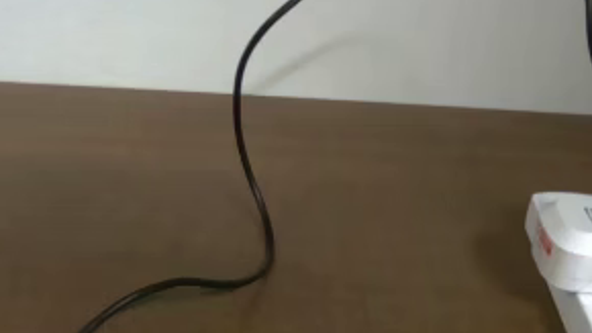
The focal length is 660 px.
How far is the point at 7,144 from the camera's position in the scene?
1.722 feet

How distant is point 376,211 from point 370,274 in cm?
7.4

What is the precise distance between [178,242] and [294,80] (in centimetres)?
26.4

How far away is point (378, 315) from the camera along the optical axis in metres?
0.375

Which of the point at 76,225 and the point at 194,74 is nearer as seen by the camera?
the point at 76,225

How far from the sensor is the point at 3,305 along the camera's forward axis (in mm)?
357

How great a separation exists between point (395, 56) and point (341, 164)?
0.150 meters

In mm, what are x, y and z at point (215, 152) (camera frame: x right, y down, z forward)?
(-67, -12, 534)

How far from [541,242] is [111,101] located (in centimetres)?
39.9

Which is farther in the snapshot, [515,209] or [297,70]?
[297,70]

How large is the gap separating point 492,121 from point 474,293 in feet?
0.847

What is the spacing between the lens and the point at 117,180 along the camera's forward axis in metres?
0.486

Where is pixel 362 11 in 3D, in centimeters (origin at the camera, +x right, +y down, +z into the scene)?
(5.8, -14.0, 60.9)

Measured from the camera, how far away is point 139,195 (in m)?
0.470

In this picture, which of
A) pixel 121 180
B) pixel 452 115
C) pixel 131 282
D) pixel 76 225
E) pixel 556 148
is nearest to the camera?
pixel 131 282

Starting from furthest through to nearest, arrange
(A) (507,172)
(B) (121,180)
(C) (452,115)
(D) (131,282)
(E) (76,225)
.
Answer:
1. (C) (452,115)
2. (A) (507,172)
3. (B) (121,180)
4. (E) (76,225)
5. (D) (131,282)

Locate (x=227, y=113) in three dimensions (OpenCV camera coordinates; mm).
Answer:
(-64, -48, 600)

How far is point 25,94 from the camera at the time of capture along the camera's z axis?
61.5cm

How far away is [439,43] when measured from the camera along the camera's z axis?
0.620 metres

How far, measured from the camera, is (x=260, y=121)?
592 mm

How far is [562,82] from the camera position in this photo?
634 millimetres

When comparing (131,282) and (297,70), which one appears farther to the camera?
(297,70)

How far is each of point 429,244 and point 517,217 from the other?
0.076 metres
